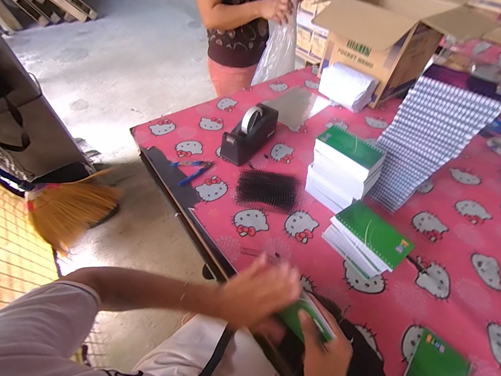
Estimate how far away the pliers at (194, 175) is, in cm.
64.8
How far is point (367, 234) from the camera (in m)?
0.452
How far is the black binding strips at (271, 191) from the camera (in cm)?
61.5
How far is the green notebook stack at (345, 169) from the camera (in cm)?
57.1
